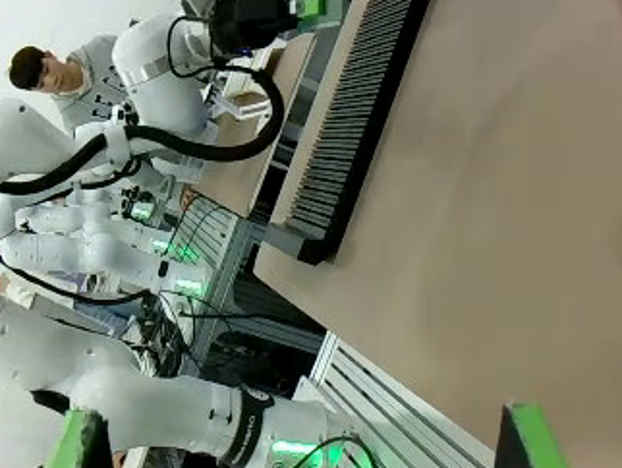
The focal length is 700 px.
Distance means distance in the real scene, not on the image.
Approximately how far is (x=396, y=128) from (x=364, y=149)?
0.060 meters

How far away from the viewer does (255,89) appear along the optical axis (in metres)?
2.316

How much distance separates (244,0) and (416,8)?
232mm

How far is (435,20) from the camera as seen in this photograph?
0.850 m

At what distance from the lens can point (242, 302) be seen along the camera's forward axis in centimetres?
217.6

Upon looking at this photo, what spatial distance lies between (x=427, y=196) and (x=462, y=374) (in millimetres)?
227

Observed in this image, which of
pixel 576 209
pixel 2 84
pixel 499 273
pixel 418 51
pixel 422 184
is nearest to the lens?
pixel 576 209

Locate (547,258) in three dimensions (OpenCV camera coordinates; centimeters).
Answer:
(18.4, 1.9, 51.9)

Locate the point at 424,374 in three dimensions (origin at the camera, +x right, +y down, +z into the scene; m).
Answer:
(0.104, 0.128, 0.623)

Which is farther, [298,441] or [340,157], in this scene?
[298,441]

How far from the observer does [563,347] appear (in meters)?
0.471

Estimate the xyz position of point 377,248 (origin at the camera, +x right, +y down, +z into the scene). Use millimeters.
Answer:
(77, 17, 798)

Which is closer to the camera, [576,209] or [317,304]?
[576,209]

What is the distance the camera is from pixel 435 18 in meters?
0.853

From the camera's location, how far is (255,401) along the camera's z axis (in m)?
1.031

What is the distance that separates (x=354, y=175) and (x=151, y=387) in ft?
1.376

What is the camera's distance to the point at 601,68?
1.719 feet

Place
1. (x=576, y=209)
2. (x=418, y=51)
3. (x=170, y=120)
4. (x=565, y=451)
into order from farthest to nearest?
(x=170, y=120) > (x=418, y=51) > (x=576, y=209) > (x=565, y=451)

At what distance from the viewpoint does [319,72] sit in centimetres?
205.1

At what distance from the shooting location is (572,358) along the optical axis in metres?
0.458

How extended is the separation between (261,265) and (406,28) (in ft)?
1.605

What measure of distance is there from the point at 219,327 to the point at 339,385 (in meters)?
1.077

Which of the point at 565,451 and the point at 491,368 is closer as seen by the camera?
the point at 565,451
